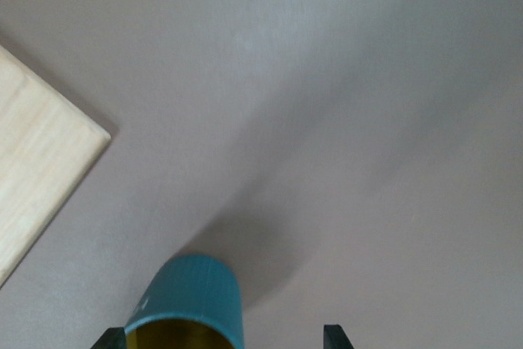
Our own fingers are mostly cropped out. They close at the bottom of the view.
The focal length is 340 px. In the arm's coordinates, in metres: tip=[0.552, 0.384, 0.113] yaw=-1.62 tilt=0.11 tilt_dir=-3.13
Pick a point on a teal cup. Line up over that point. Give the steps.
Teal cup: at (185, 329)
Spot straight below the gripper: (232, 250)
Error right in the picture ~ -0.041 m
Error up in the picture ~ -0.068 m
Picture right, in the arm's axes = (cos(yaw), sin(yaw)) = (cos(-1.62), sin(-1.62)) = (-0.049, -0.999)
Picture up, in the arm's axes = (-sin(yaw), cos(yaw)) = (0.999, -0.049)
Move = error right * picture right + error up * picture up = -0.041 * (-0.049, -0.999) + (-0.068) * (0.999, -0.049) = (-0.066, 0.044) m
Target = tip + move = (0.552, 0.384) + (-0.066, 0.044) = (0.486, 0.428) m
Distance to move = sqrt((-0.066)**2 + 0.044**2) = 0.079 m
Lined up to begin with (within 0.02 m)? 0.079 >= 0.02, so no
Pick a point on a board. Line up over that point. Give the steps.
Board: at (34, 145)
Spot straight below the gripper: (232, 250)
Error right in the picture ~ -0.140 m
Error up in the picture ~ 0.088 m
Picture right, in the arm's axes = (cos(yaw), sin(yaw)) = (cos(-1.62), sin(-1.62)) = (-0.049, -0.999)
Picture up, in the arm's axes = (-sin(yaw), cos(yaw)) = (0.999, -0.049)
Move = error right * picture right + error up * picture up = -0.140 * (-0.049, -0.999) + 0.088 * (0.999, -0.049) = (0.095, 0.136) m
Target = tip + move = (0.552, 0.384) + (0.095, 0.136) = (0.647, 0.520) m
Distance to move = sqrt(0.095**2 + 0.136**2) = 0.166 m
Lined up to begin with (within 0.02 m)? 0.166 >= 0.02, so no
